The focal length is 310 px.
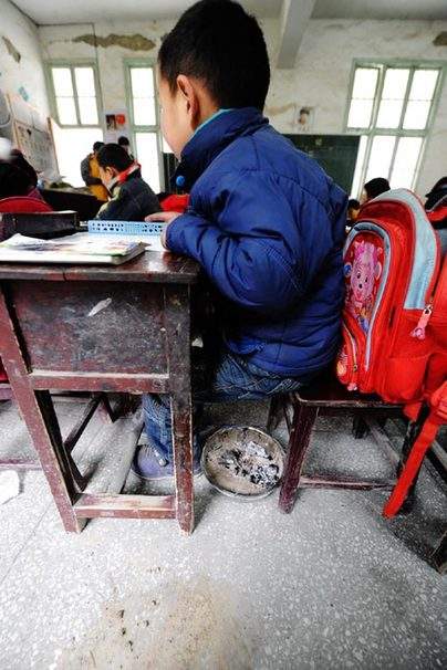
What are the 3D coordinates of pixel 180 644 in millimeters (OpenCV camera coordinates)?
(-107, 776, 782)

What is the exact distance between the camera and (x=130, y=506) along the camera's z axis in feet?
3.16

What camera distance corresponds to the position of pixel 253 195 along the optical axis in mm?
603

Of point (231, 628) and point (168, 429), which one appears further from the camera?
point (168, 429)

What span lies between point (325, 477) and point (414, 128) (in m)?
7.41

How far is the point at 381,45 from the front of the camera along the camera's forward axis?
5.45 meters

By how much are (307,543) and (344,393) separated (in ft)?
1.74

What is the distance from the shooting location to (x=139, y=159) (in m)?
6.41

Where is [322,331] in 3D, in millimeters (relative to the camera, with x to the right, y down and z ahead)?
(267, -10, 841)

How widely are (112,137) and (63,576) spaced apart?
7.23 meters

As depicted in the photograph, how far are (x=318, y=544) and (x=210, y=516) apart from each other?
1.19ft

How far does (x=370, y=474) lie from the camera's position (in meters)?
1.30

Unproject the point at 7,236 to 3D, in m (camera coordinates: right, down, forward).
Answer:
(-0.58, -0.27, 0.84)

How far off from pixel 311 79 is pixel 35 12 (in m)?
4.80

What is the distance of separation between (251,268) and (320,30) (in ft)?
23.7

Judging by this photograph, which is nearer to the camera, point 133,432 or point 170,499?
point 170,499

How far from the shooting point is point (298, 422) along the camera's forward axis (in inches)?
37.1

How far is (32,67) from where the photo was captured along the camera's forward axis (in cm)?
537

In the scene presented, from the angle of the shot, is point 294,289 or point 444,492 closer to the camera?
point 294,289

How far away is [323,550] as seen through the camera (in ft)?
3.29

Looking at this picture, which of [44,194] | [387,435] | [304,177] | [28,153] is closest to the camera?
[304,177]

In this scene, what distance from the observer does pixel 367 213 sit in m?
0.93

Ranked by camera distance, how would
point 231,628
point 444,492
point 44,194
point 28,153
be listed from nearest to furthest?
1. point 231,628
2. point 444,492
3. point 44,194
4. point 28,153
